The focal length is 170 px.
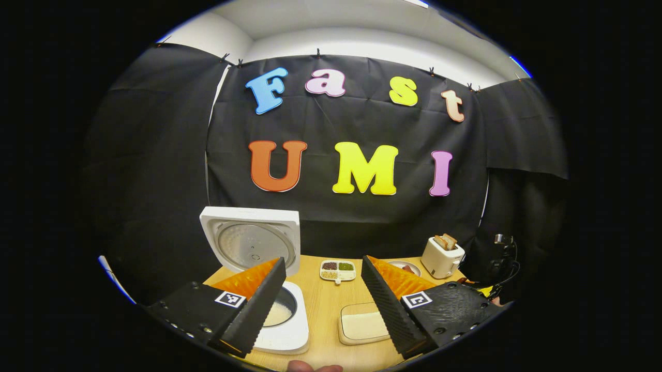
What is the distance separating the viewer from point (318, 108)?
80.2cm

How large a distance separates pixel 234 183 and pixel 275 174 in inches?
9.87

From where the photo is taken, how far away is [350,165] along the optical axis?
85.1 centimetres

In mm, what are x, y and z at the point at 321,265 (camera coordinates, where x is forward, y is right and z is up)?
(670, -38, -398)

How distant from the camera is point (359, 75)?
75.4 cm

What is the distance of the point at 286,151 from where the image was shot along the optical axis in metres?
0.832

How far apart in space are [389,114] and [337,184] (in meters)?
0.528

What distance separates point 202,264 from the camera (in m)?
0.652

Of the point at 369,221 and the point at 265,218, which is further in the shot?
the point at 369,221

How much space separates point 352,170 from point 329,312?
0.735m

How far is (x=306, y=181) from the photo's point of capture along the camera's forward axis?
33.53 inches

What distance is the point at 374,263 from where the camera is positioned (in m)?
0.127

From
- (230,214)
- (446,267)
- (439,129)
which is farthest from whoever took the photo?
(439,129)

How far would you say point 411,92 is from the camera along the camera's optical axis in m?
0.753

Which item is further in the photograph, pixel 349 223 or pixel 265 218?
pixel 349 223

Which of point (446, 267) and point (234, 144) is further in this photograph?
point (234, 144)

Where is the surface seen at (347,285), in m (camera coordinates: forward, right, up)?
(0.539, 0.068, -0.435)

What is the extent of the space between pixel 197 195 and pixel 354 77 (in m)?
1.174

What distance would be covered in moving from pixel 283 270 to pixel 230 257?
323 millimetres

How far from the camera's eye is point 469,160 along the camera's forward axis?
730 mm

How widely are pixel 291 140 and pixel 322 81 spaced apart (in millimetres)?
437

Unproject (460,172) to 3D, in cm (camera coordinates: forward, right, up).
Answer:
(75.7, 77.9, 10.3)

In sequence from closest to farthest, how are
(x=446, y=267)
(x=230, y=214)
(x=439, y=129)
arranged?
(x=230, y=214) → (x=446, y=267) → (x=439, y=129)
